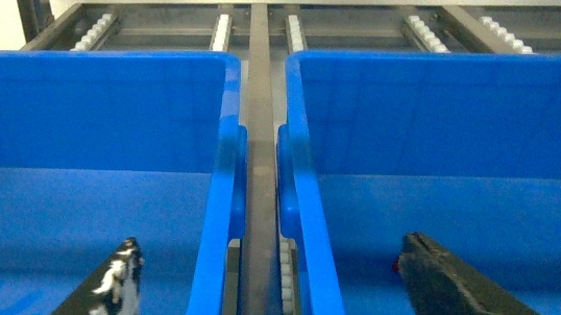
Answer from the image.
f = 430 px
The distance from the gripper fingertips to the grey rail at x=259, y=158 is what? about 423 mm
